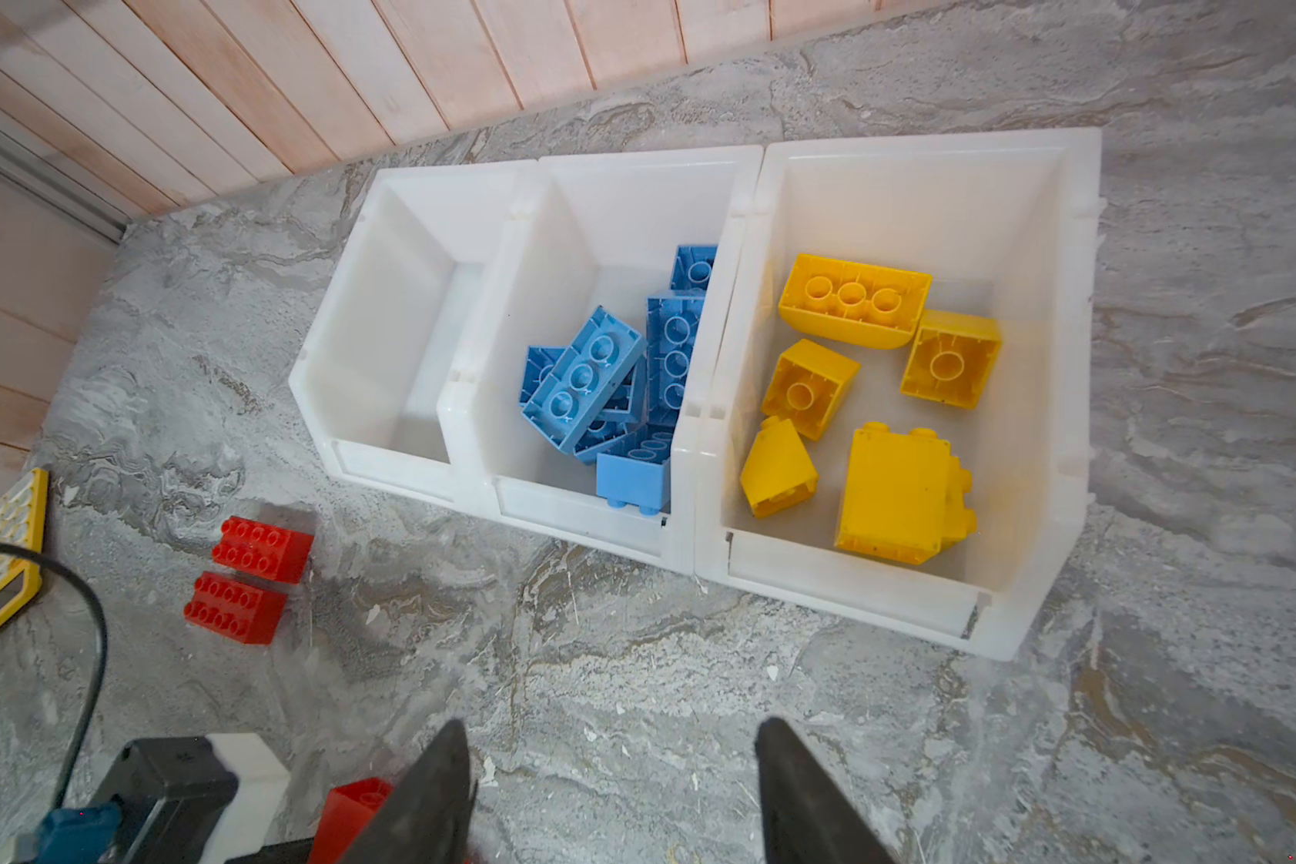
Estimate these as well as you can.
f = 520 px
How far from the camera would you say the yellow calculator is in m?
approx. 0.441 m

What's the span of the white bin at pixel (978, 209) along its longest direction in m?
approx. 0.185 m

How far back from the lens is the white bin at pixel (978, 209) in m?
approx. 0.219 m

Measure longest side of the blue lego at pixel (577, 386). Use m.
approx. 0.064 m

